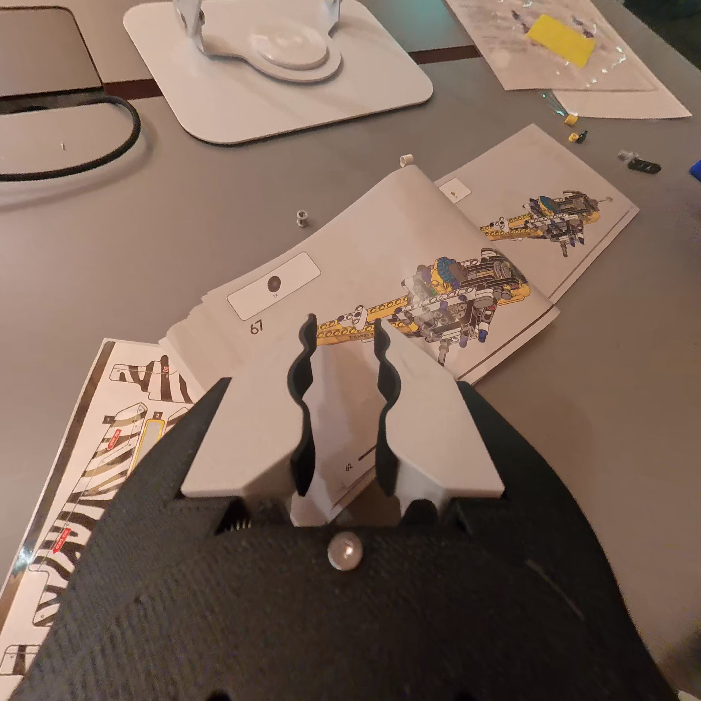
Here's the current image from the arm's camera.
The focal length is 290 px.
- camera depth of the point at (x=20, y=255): 16 centimetres.
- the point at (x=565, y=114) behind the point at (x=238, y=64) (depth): 6 centimetres.
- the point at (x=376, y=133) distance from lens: 24 centimetres.
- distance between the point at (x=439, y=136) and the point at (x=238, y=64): 17 centimetres.
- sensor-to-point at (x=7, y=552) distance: 12 centimetres.
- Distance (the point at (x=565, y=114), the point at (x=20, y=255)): 46 centimetres.
